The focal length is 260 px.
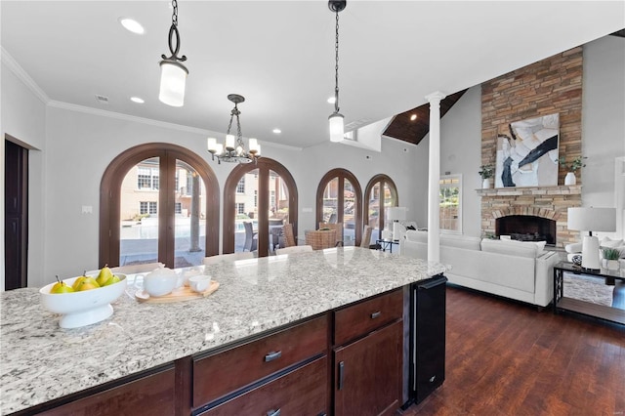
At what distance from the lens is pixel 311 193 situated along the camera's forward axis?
6.44 m

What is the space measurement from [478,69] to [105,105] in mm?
4615

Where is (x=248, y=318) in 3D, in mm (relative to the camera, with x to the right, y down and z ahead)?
(-251, 435, 1035)

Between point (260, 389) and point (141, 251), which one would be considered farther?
point (141, 251)

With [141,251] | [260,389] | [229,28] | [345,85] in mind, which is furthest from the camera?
[141,251]

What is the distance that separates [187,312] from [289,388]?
0.54m

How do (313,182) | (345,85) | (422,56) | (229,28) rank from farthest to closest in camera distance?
(313,182), (345,85), (422,56), (229,28)

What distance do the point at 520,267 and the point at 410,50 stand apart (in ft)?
9.76

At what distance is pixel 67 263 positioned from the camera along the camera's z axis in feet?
12.2

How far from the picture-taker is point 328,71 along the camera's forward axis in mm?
2641

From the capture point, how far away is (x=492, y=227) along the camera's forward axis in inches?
286

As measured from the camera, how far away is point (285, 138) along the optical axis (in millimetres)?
5301

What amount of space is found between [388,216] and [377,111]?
3.17 m

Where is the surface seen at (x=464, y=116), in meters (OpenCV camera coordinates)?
(4.67, -2.81, 8.10)

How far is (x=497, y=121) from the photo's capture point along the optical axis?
7.31m

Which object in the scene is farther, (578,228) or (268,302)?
(578,228)

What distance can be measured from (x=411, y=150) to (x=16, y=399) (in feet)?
32.4

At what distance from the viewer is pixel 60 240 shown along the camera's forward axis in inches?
144

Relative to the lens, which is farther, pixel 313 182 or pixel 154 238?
pixel 313 182

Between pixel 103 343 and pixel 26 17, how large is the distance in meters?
2.51

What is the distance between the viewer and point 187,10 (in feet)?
5.96

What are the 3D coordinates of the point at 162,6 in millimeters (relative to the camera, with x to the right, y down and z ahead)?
(-1006, -1353, 1768)

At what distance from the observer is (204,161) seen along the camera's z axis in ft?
15.8
